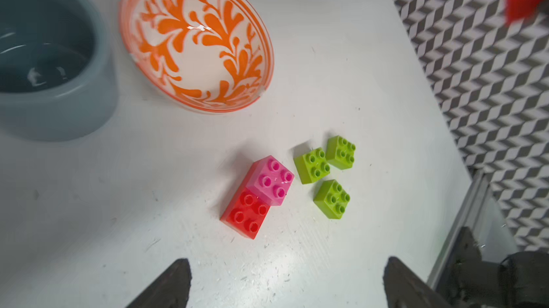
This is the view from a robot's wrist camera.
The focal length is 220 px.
If I push the smooth blue-grey cup from its right side, will it move away from the centre or toward the centre of the photo? Answer: away from the centre
For the slowest grab of the smooth blue-grey cup, should the gripper parked at the left or right edge of the picture be used? Answer: right
